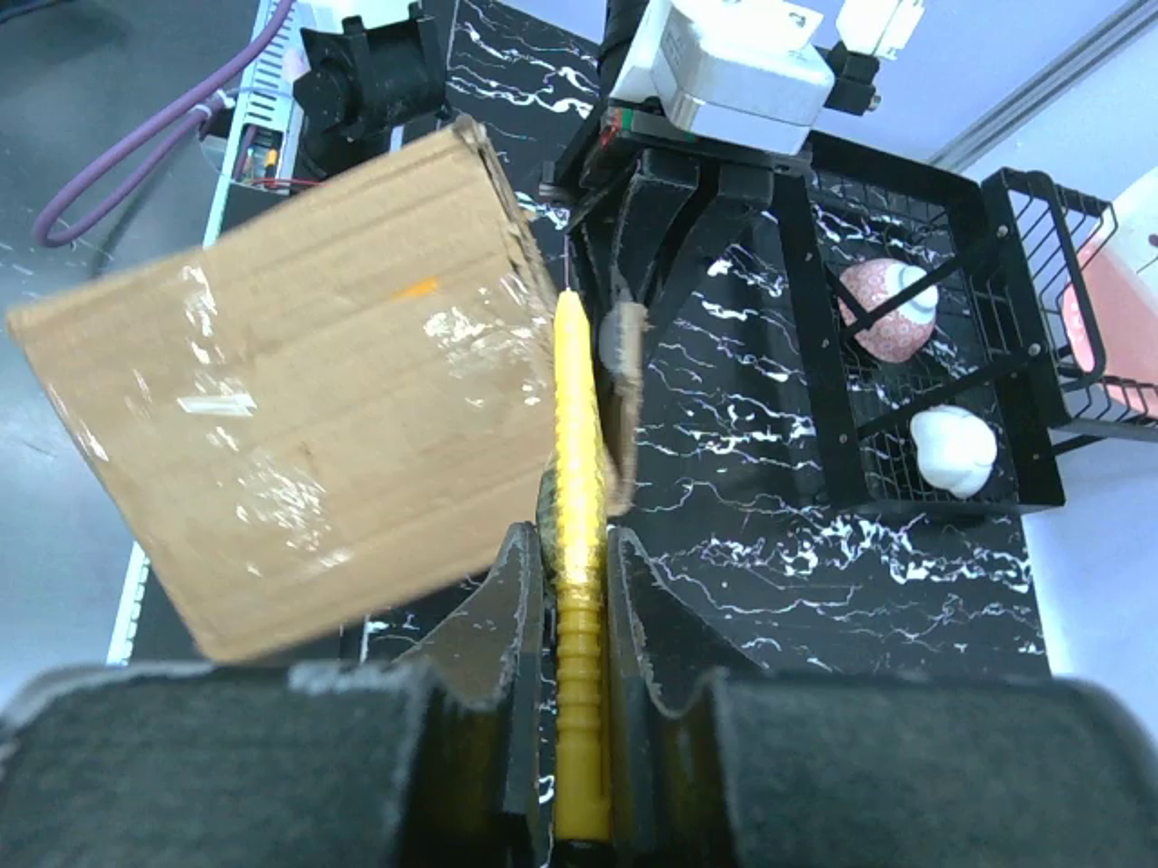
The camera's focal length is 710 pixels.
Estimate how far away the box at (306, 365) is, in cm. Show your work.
True size ≈ 14.5 cm
Opposite edges: (246, 225), (406, 599)
Size in pixels = sqrt((406 - 246)^2 + (599 - 225)^2) = 407 px
Depth = focal length * true size / size in pixels = 710 * 14.5 / 407 = 25.3 cm
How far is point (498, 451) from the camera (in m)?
0.256
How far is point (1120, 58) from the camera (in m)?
0.791
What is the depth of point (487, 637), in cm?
8.5
